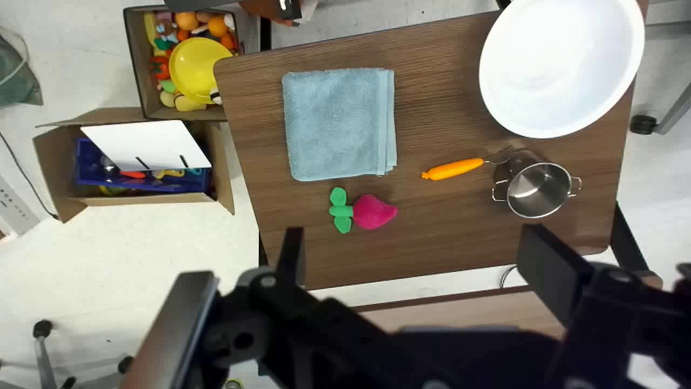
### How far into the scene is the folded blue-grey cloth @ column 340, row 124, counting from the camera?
Approximately 612 mm.

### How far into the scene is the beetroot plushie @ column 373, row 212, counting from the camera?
Approximately 658 mm.

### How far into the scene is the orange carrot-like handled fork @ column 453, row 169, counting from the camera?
Approximately 647 mm.

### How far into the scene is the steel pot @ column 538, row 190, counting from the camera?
Approximately 642 mm.

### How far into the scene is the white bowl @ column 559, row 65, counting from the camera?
Approximately 585 mm.

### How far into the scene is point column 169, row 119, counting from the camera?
Approximately 1103 mm.

